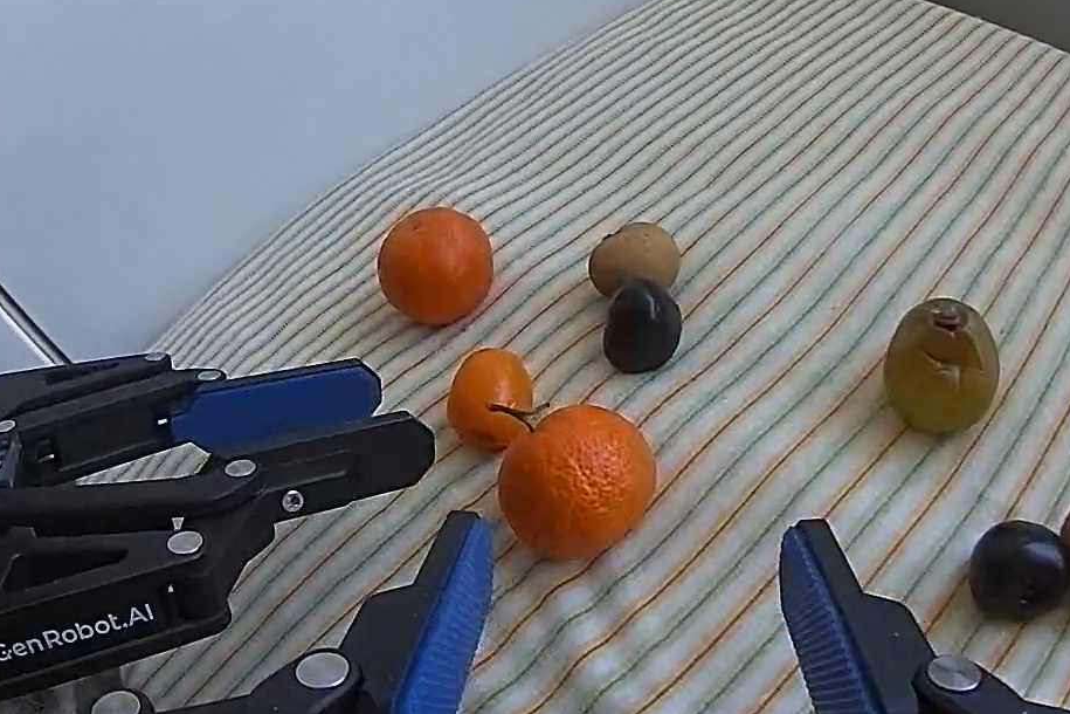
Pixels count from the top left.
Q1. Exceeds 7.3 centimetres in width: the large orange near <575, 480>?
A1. nope

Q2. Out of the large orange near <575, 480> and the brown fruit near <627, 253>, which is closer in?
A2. large orange

